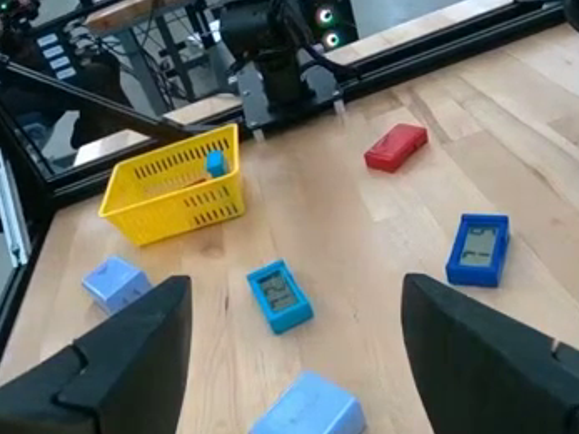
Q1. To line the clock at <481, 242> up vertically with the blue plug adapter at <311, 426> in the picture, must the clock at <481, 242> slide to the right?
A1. no

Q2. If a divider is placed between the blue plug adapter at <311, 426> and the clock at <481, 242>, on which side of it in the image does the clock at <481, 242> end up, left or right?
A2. right

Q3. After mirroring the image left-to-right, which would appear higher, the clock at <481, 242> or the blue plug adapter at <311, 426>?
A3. the clock

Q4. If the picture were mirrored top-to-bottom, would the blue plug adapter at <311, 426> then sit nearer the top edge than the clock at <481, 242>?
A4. yes

